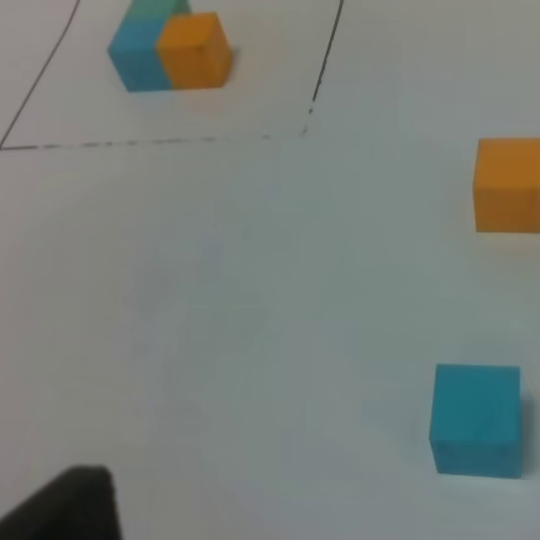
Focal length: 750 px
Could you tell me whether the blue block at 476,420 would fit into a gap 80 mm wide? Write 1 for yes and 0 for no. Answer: 1
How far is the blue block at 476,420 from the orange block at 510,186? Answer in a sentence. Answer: As the crow flies, the blue block at 476,420 to the orange block at 510,186 is 149 mm.
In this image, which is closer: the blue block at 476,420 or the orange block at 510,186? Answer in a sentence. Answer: The nearer to the camera, of the blue block at 476,420 and the orange block at 510,186, is the blue block.
